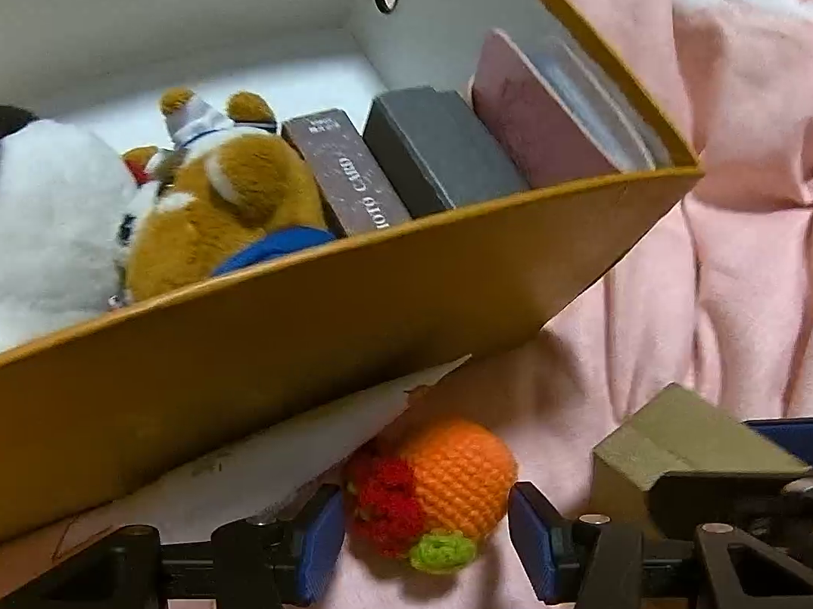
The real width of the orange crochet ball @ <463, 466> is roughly 3.1 centimetres.
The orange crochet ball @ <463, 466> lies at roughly 15.8 centimetres from the camera.
